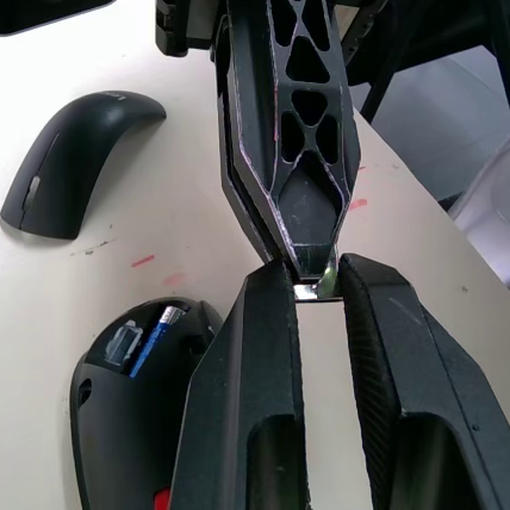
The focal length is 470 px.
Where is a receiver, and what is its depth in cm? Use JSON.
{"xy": [312, 288], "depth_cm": 9.9}
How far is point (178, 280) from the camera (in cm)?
21.0
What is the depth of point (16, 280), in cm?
23.0
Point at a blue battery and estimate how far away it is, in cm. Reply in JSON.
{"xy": [151, 340], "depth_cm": 17.0}
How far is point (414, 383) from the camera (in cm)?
6.2
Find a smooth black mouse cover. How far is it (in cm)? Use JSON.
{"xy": [69, 163], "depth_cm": 24.4}
